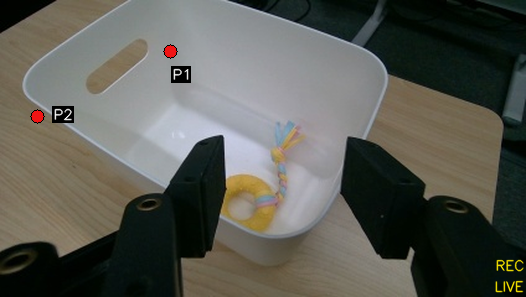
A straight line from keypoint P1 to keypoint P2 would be 0.221 meters long.
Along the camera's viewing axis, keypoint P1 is 0.335 meters out.
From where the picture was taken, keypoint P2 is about 0.377 meters away.
